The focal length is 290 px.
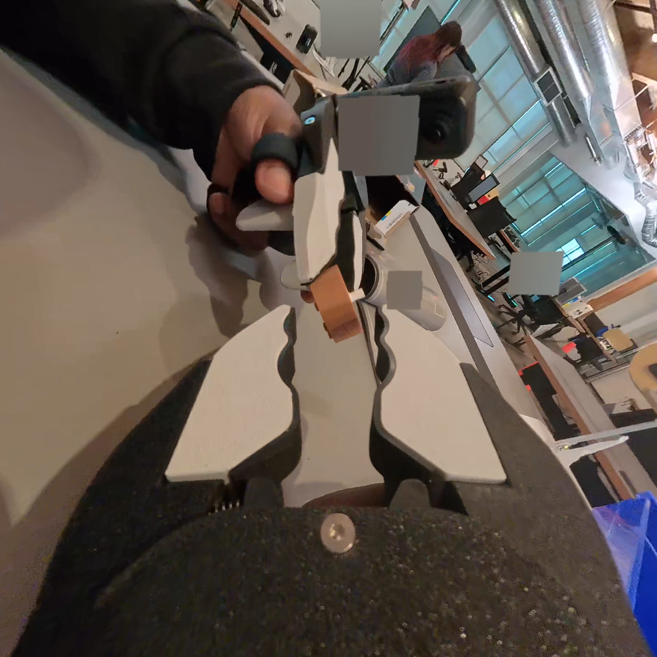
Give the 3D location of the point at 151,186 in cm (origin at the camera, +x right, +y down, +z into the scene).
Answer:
(-13.3, -10.7, 22.7)

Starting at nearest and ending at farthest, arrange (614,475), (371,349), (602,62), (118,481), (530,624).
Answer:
1. (530,624)
2. (118,481)
3. (371,349)
4. (614,475)
5. (602,62)

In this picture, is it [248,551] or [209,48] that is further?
[209,48]

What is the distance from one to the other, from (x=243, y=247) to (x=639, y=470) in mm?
2207

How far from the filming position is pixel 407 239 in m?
0.588

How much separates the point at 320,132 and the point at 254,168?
0.043 meters

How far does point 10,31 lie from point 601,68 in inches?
243.65

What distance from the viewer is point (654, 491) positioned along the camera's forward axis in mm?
1435

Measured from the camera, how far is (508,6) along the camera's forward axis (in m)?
4.339

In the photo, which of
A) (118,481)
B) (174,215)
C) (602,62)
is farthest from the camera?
(602,62)

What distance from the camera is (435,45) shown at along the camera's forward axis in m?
2.489

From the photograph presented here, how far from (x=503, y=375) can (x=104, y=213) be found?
0.567 meters

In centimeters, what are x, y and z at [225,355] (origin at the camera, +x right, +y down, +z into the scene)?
(-3.3, 0.9, 9.6)

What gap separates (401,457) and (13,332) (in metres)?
0.165

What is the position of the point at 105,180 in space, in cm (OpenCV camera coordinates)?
(-15.0, -10.0, 20.3)

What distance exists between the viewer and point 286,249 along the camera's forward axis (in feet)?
0.707

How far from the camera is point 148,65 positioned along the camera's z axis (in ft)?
0.673

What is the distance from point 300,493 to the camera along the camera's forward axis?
168 mm

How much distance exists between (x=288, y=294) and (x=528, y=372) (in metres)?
1.741

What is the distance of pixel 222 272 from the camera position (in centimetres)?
22.4

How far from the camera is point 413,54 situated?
8.409 feet

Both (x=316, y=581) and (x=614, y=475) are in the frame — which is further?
(x=614, y=475)

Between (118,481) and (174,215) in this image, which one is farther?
(174,215)
